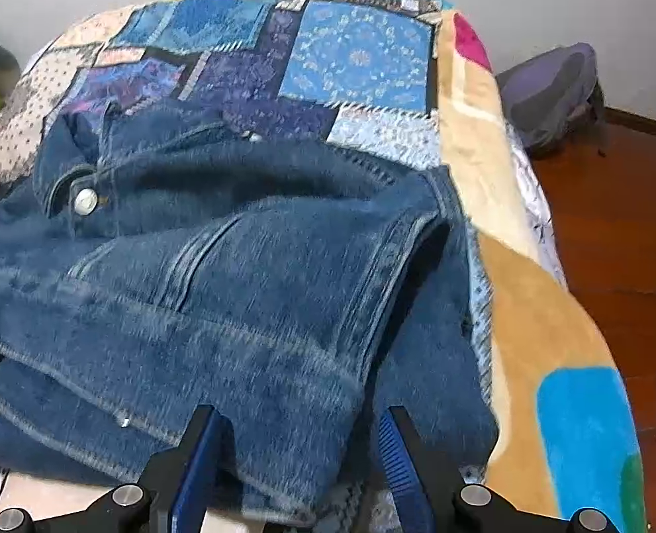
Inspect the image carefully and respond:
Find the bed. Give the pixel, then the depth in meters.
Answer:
(528, 303), 0.227 meters

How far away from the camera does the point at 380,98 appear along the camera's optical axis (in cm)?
50.4

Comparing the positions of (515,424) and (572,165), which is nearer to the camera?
(515,424)

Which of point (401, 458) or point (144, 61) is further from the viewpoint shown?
point (144, 61)

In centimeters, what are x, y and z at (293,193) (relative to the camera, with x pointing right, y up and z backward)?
(-1.8, 4.0, -22.0)

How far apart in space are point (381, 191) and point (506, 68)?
4.651ft

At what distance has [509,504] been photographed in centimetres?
6.8

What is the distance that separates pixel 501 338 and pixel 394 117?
35.0 cm

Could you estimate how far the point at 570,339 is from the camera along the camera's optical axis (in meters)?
0.218

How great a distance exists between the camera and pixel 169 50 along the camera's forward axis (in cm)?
51.7

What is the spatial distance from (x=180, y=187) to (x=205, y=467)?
17.7 cm

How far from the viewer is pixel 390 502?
13.8 cm

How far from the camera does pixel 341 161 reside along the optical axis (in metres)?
0.218

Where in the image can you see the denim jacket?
(190, 303)

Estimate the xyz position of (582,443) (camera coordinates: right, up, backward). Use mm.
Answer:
(139, -89, -172)

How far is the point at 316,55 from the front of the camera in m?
0.521

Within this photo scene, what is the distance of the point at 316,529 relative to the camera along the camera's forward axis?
0.130 m

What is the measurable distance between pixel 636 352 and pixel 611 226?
410mm
